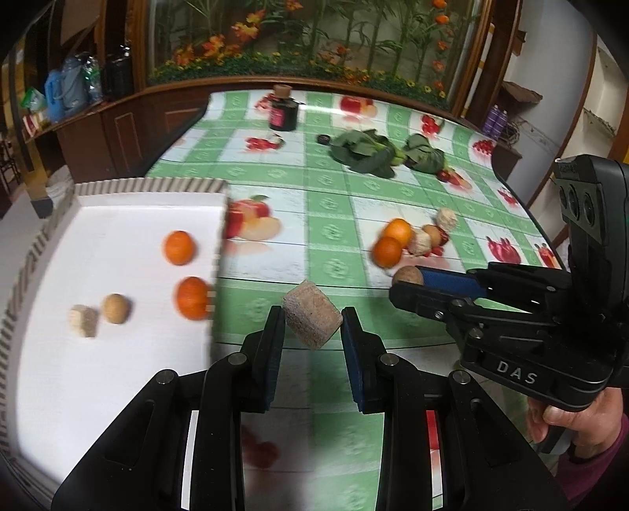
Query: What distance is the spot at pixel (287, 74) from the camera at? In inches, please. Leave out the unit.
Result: 37.6
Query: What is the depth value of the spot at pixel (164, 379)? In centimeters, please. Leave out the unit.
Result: 6.1
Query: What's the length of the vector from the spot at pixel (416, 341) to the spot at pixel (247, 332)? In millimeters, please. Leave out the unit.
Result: 143
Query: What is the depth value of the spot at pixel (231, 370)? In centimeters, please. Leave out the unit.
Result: 7.1
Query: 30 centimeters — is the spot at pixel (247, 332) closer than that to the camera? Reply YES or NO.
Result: YES.
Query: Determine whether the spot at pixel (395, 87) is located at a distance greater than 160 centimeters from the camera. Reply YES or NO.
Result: NO.
